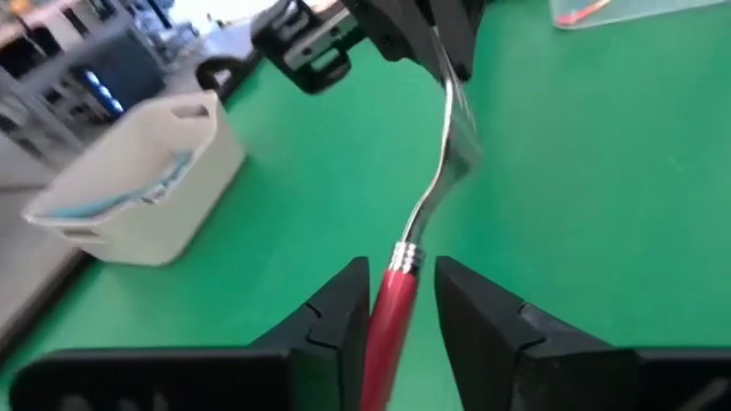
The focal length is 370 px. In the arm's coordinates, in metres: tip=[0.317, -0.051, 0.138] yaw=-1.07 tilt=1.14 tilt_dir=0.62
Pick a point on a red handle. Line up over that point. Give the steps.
Red handle: at (388, 314)
Where the gripper would land: (403, 273)
Gap right in the image ≈ -0.005 m
Gap up in the image ≈ -0.013 m
Image right, in the arm's axes = (cos(yaw), sin(yaw)) = (cos(-1.07), sin(-1.07)) = (0.480, -0.877)
Image up, in the arm's axes = (-sin(yaw), cos(yaw)) = (0.877, 0.480)
Move = gap right · image right + gap up · image up = -0.005 · (0.480, -0.877) + (-0.013) · (0.877, 0.480) = (-0.014, -0.002) m
Goal = tip + move = (0.317, -0.051) + (-0.014, -0.002) = (0.303, -0.053) m
Distance to move = √((-0.014)² + (-0.002)²) = 0.014 m
Lined up before the move (within 0.02 m)? 0.014 < 0.02, so yes
